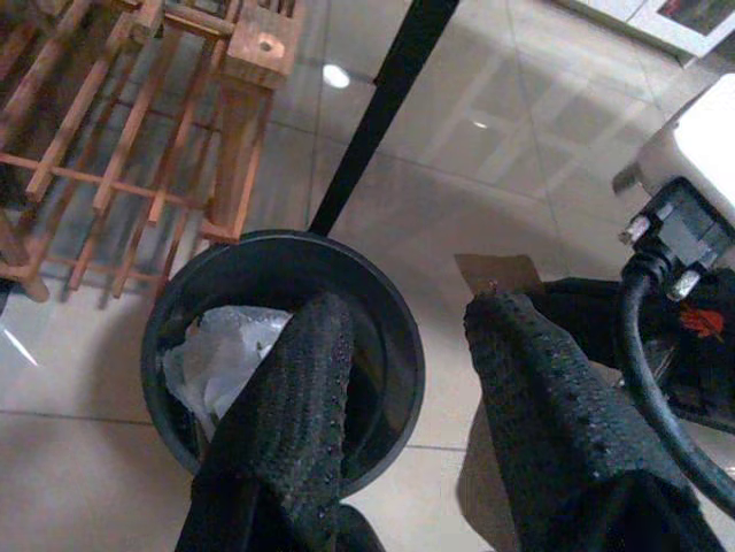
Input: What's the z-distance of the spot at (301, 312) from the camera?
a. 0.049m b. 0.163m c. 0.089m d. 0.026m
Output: c. 0.089m
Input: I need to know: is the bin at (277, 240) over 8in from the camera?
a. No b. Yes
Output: b. Yes
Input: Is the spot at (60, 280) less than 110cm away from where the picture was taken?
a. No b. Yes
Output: b. Yes
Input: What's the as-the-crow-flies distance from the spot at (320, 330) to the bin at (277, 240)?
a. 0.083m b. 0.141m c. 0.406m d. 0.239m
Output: c. 0.406m
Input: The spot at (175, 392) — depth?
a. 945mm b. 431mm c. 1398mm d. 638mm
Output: b. 431mm
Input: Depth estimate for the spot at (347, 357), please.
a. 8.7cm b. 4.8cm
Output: a. 8.7cm
